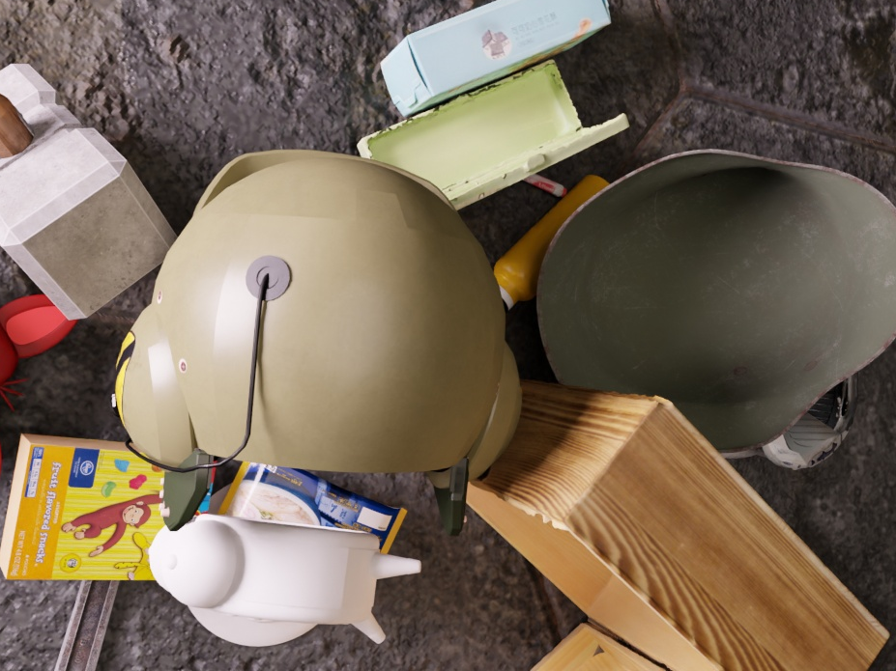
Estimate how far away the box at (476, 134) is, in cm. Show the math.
Opposite edges: (358, 151), (628, 122)
Physical size ≈ 21.2 cm
Apparent size = √((628 - 358)² + (151 - 122)²) = 272 px
Focal length ≈ 890 px
Depth = focal length × physical size / apparent size = 890 × 21.2 / 272 = 69.4 cm
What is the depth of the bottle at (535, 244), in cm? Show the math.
Opposite edges: (592, 174), (505, 306)
Physical size ≈ 13.2 cm
Apparent size = √((592 - 505)² + (306 - 174)²) = 158 px
Depth = focal length × physical size / apparent size = 890 × 13.2 / 158 = 74.4 cm
